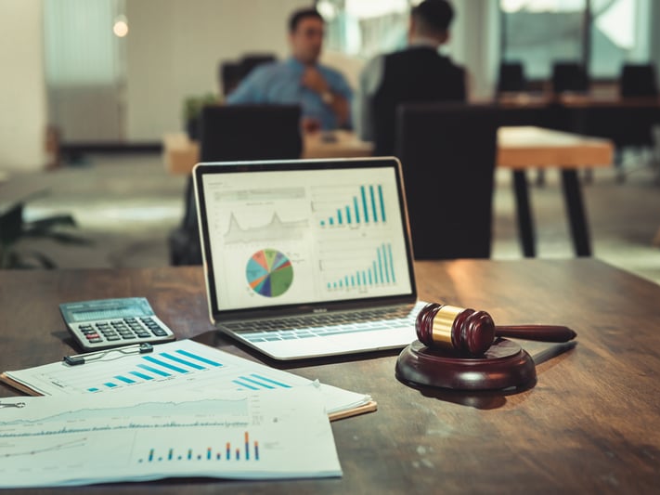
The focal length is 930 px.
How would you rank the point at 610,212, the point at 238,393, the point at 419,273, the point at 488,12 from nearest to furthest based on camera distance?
the point at 238,393 < the point at 419,273 < the point at 610,212 < the point at 488,12

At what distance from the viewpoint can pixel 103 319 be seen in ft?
3.65

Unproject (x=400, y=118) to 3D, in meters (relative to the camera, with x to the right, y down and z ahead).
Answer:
(0.23, -0.41, 2.97)

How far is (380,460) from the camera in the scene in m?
0.70

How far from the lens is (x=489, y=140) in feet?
9.99

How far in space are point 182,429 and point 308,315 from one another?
45 centimetres

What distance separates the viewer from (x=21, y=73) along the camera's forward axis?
978cm

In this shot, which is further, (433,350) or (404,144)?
(404,144)

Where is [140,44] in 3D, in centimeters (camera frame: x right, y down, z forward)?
(-238, -255, 1167)

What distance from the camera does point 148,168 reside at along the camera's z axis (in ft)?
33.1

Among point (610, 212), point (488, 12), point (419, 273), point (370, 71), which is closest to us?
point (419, 273)

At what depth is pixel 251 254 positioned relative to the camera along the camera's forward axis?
1.18m

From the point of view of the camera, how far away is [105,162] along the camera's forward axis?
10.8m

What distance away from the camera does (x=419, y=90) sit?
3.58 m

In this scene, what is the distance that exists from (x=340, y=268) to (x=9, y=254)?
8.47 feet

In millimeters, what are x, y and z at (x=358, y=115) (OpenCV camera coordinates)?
(116, -531, 3747)

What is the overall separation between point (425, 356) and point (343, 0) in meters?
11.6

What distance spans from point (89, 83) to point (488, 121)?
32.2 feet

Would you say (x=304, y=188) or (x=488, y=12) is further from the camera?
(x=488, y=12)

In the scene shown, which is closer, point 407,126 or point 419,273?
point 419,273

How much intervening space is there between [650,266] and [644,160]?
21.4 ft

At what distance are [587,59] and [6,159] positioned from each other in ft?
23.8

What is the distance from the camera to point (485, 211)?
10.2 feet
